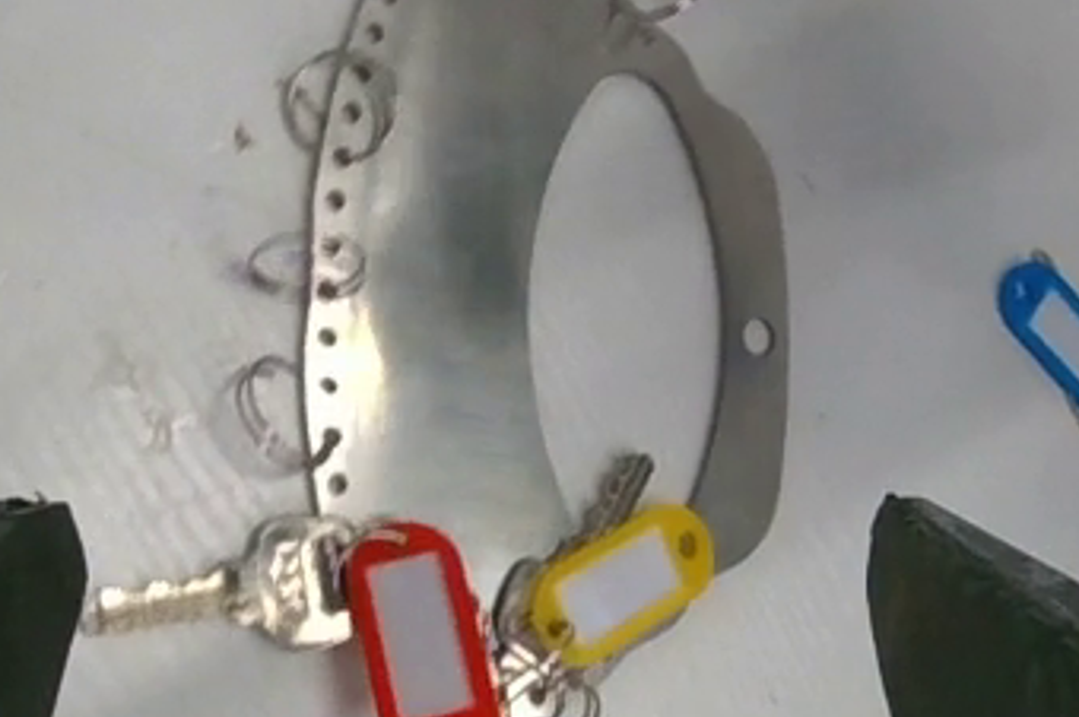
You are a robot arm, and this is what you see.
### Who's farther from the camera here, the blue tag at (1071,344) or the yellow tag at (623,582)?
the blue tag

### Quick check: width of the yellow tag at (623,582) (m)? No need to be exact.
0.02 m

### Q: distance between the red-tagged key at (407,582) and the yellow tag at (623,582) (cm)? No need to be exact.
5 cm

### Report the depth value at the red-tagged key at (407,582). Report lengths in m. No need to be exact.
0.26 m

